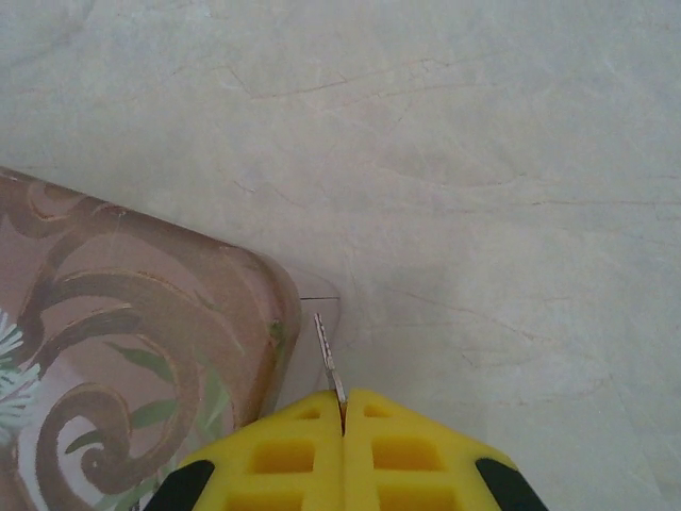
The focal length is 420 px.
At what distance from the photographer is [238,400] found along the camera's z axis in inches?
3.98

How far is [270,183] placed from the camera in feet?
0.554

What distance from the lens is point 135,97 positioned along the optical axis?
0.183 metres

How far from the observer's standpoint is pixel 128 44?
0.611ft

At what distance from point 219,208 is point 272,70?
6.1 centimetres

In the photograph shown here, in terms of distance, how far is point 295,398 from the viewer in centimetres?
15.9

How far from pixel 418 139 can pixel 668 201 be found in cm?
8.9

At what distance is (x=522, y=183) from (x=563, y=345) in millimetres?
59

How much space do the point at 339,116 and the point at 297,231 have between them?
0.049m

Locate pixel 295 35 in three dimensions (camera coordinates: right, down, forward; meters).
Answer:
(-0.017, -0.092, 0.172)

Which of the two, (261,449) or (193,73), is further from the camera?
(193,73)

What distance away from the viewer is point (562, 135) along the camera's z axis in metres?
0.151

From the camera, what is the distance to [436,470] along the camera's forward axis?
0.066 m

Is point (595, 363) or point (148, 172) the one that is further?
point (148, 172)

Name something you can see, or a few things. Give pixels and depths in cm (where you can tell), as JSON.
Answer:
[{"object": "tin", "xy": [160, 341], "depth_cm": 10.3}, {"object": "key", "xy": [328, 362]}]

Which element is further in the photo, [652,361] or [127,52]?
[127,52]

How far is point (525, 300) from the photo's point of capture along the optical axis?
0.149 meters

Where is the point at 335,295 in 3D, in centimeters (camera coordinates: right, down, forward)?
(0.0, 1.5, 16.0)
